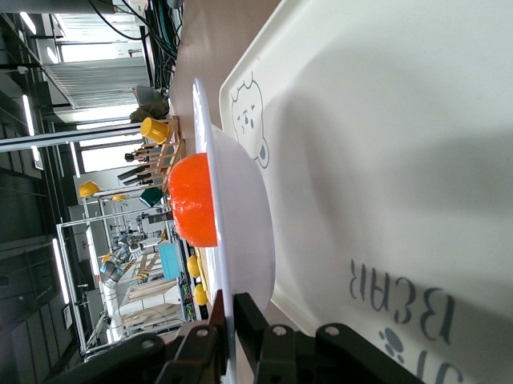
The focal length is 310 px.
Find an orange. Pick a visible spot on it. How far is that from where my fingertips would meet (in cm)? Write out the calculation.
Where the fingertips would meet: at (238, 306), depth ≈ 16.4 cm
Orange: at (189, 178), depth ≈ 19.8 cm
Forward = object depth - fingertip depth = 19.8 - 16.4 = 3.4 cm
Right of the fingertips ≈ -3.3 cm
Down from the fingertips ≈ -7.0 cm
Straight-line distance = sqrt(forward^2 + right^2 + down^2) = sqrt(3.4^2 + (-3.3)^2 + (-7.0)^2) = 8.5 cm
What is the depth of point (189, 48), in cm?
63.1
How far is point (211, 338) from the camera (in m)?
0.11
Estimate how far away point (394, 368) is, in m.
0.10
